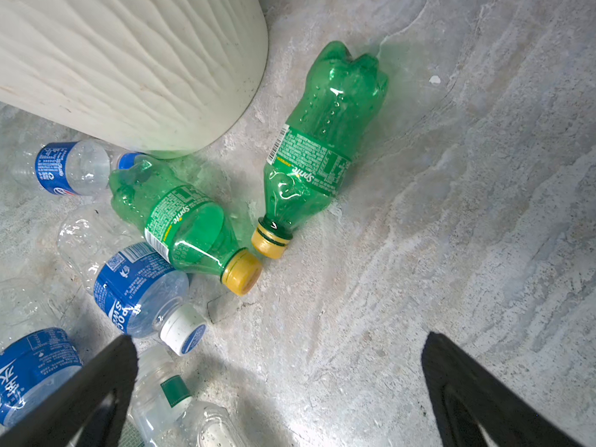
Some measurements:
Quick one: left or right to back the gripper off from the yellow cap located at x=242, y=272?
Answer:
right
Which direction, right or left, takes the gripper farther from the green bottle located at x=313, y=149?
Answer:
left
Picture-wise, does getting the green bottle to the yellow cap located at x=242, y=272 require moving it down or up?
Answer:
down
